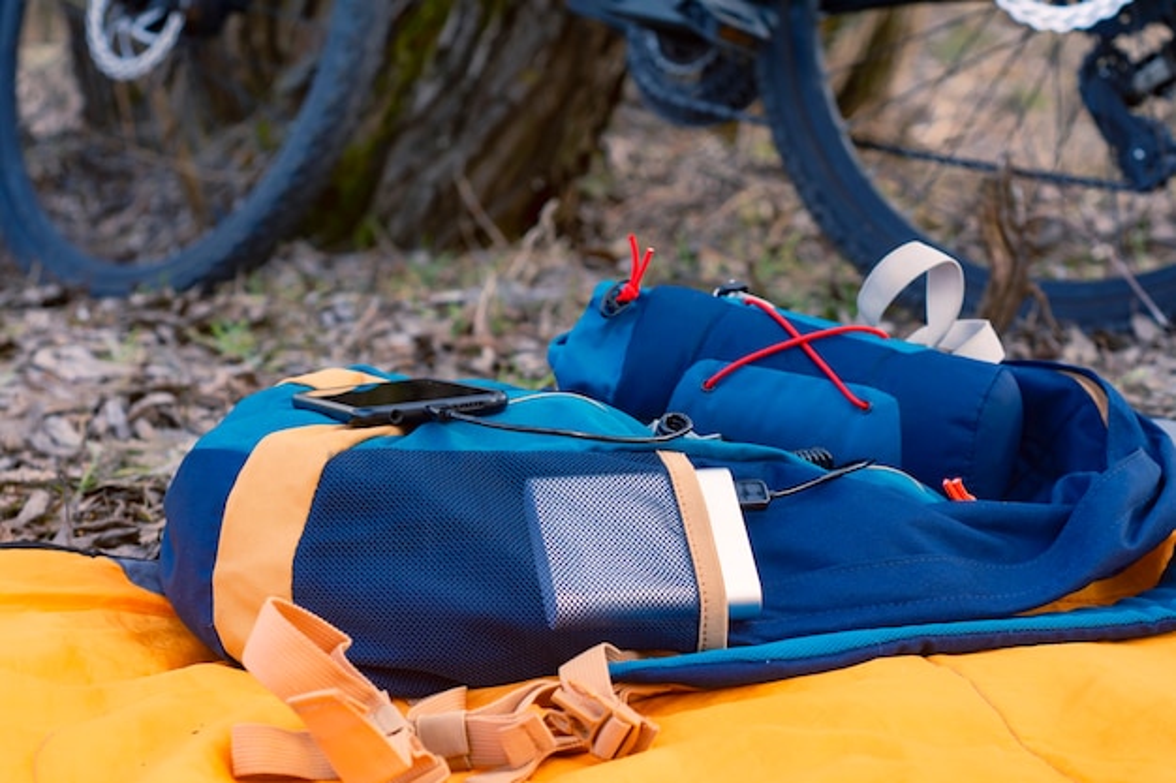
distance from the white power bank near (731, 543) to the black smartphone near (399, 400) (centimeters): 21.8
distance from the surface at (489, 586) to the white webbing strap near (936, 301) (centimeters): 41.4
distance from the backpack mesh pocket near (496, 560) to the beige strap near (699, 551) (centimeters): 11.0
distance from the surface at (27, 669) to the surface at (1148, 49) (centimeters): 102.8
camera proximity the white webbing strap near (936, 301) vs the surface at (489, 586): surface at (489, 586)
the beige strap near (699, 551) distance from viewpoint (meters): 1.113
